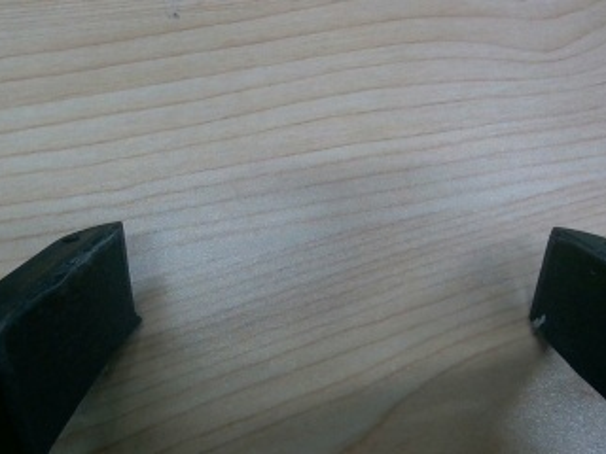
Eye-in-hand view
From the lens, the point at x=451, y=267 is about 0.11 m away.
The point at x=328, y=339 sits 0.10 m from the camera.
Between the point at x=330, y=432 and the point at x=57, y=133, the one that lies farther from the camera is the point at x=57, y=133.
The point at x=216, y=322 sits 0.10 m from the camera.
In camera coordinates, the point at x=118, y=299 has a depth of 0.08 m.
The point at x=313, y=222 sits 0.12 m from the camera.
